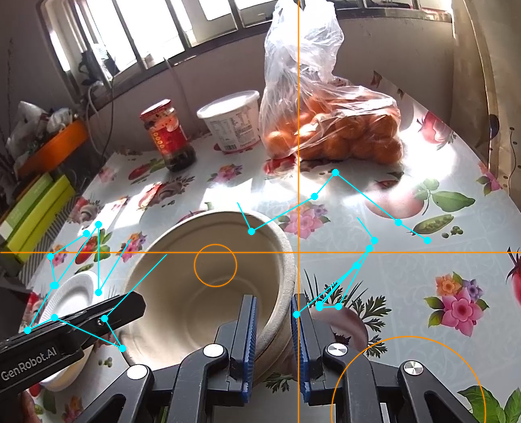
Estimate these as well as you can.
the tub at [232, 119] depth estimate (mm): 402
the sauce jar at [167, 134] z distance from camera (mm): 423
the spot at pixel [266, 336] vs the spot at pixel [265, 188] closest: spot at pixel [266, 336]
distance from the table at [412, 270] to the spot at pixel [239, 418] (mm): 181
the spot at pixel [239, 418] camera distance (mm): 131
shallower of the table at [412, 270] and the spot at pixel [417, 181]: table at [412, 270]
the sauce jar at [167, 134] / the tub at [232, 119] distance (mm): 126
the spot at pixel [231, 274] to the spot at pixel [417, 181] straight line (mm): 236
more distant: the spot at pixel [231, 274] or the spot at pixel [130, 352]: spot at pixel [231, 274]
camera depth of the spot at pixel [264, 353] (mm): 106
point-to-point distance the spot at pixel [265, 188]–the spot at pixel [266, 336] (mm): 240
